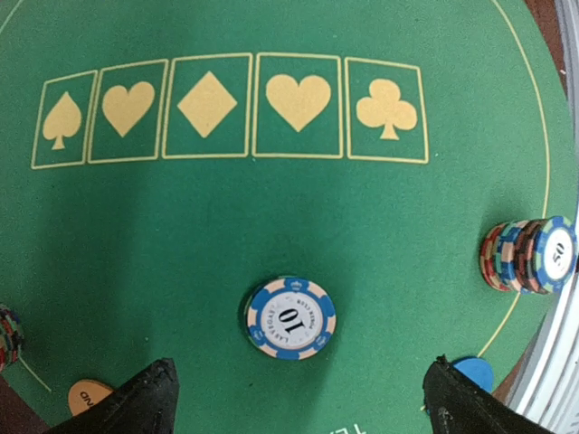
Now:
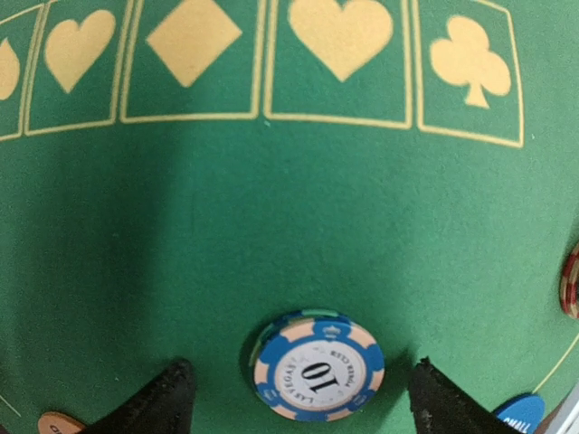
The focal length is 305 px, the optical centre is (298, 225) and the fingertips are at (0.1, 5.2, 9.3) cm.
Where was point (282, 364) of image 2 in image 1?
[266, 310]
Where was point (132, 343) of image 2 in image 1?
[163, 307]
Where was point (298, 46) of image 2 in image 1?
[271, 111]
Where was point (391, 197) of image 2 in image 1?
[331, 201]
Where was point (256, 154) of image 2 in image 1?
[247, 178]
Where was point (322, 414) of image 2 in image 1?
[295, 352]
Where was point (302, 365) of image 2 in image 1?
[279, 311]
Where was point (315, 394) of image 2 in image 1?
[289, 335]
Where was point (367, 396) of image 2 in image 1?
[326, 337]
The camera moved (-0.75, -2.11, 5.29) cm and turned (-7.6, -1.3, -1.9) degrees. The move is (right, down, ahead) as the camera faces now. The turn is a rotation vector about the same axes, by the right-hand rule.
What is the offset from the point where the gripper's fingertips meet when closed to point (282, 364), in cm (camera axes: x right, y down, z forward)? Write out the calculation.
Same point in image 1: (266, 310)
Lens distortion: small
With the camera's turn undone = (266, 310) rotated by (7.6, 1.3, 1.9) degrees = (272, 267)
Parallax in y = 267 - 364 = -97 px
Pixels from centre = 267 - 225 = 42 px
Depth = (focal length * move down - pixels from centre * move ahead) / parallax = (305 * (-2.11) - 42 * 5.29) / (-97) = (-643.55 - 222.18) / (-97) = -865.73 / (-97) = 8.9 cm
Right of the camera ≈ -0.5 cm
Down from the camera ≈ 4.4 cm
From the fingertips = (right, down, depth) - fingertips = (-0.5, 4.4, 8.9) - (0.1, 5.2, 9.3) = (-0.6, -0.8, -0.4) cm
Between the fingers? yes
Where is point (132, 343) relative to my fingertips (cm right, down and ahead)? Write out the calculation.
Same point in image 1: (163, 307)
Lens distortion: too large to triangulate
Estimated depth ≈ 9.1 cm
Right of the camera ≈ -5.8 cm
Down from the camera ≈ 4.1 cm
From the fingertips = (right, down, depth) - fingertips = (-5.8, 4.1, 9.1) - (0.1, 5.2, 9.3) = (-5.9, -1.1, -0.2) cm
Between the fingers? no
